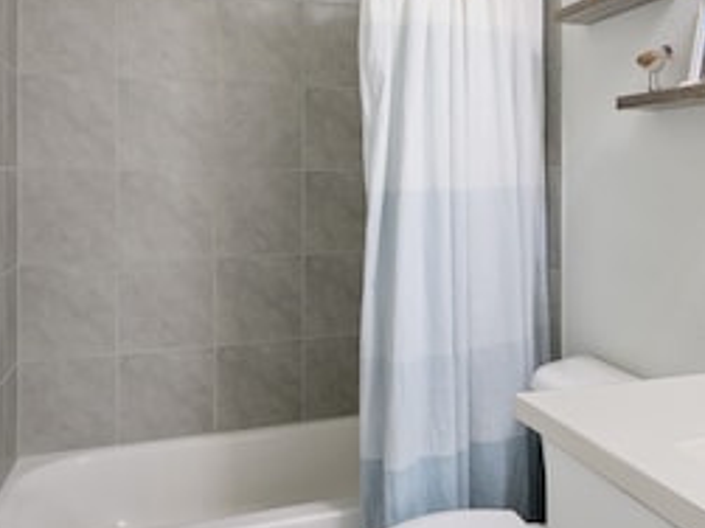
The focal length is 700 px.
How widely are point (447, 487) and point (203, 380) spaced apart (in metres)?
0.97

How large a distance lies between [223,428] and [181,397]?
0.57ft

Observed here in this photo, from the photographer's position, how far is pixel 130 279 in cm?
233

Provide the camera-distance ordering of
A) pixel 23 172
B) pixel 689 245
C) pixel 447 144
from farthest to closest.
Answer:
1. pixel 23 172
2. pixel 447 144
3. pixel 689 245

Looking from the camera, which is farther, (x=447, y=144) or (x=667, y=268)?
(x=447, y=144)

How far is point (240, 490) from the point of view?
95.7 inches

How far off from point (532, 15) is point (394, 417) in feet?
3.57

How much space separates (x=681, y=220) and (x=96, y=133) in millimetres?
1729

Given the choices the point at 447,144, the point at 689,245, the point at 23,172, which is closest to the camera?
the point at 689,245

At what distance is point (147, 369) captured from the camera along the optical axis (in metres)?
2.37

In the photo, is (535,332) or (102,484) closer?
(535,332)

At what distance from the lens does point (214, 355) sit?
242 centimetres

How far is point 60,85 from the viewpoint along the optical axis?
2.21 meters

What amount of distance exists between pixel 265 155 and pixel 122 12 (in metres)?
0.62

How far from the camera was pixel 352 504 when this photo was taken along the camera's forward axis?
6.27ft

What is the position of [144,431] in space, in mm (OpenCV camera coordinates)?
(-618, 496, 2386)

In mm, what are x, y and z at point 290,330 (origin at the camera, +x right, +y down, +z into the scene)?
(-184, 204, 2476)

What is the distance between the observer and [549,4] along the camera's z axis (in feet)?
5.95

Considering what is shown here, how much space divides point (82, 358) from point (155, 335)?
0.69ft

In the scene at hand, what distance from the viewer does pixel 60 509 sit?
2.23 metres

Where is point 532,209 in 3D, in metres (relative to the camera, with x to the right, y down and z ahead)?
(0.49, -0.15, 1.81)

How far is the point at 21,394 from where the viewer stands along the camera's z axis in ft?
7.51
